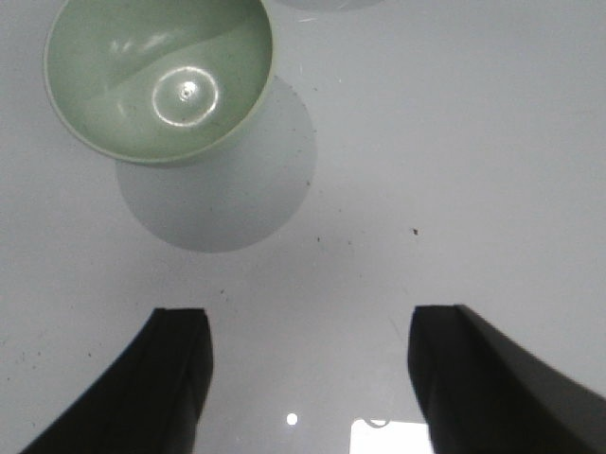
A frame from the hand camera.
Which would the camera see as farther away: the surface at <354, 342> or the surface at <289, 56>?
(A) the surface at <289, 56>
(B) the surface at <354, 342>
(A)
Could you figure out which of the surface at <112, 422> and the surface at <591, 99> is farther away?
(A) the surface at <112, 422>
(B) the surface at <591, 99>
(B)
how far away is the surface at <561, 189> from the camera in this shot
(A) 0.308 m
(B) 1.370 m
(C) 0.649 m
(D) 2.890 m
(A)
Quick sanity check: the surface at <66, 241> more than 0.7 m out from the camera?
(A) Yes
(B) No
(B)
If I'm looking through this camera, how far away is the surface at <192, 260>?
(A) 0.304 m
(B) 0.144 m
(A)
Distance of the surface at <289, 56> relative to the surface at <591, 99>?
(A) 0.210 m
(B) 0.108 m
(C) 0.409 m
(A)
